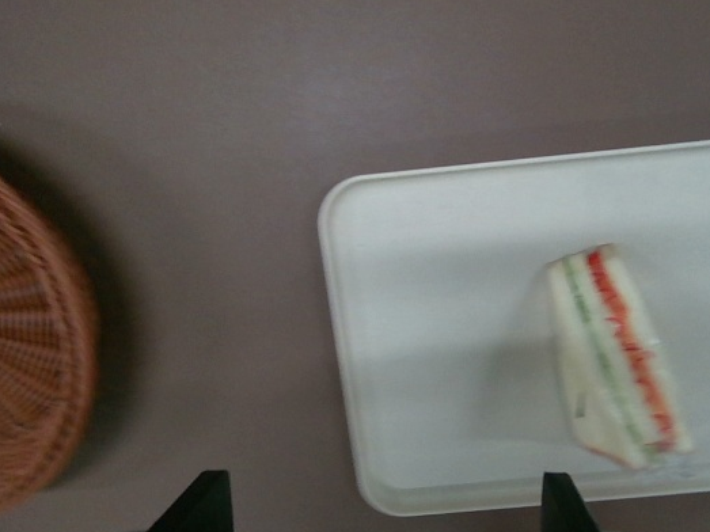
Input: Would the gripper have to move left or right to meet the basket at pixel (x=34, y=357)? Tell me briefly.
Output: Left, that's it.
Input: The sandwich is on the left or the right of the end effector? Tell me briefly.
Output: Right, no doubt.
Input: Does the end effector need a leftward or rightward shift to align with the tray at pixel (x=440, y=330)? Tell me briefly.
Output: For the tray, it's right.
Input: How far does the hand need to go straight ahead to be even with the basket? Tell me briefly.
Output: 0.220 m forward.
